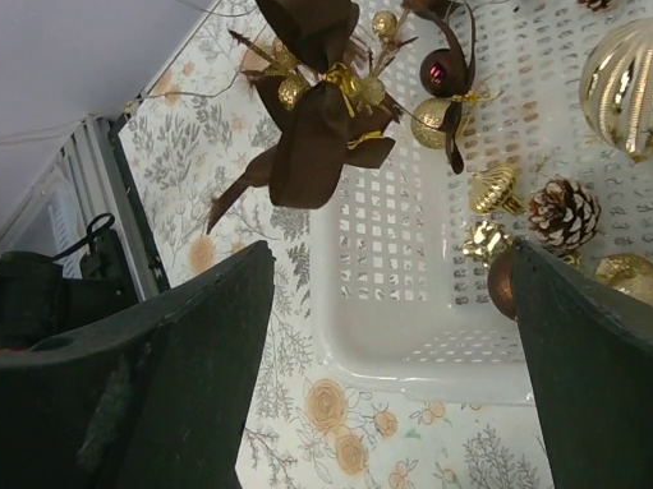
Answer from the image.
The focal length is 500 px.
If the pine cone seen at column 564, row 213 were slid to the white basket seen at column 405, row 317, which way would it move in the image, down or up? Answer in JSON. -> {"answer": "down"}
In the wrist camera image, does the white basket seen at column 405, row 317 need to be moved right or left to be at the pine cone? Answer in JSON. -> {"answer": "right"}
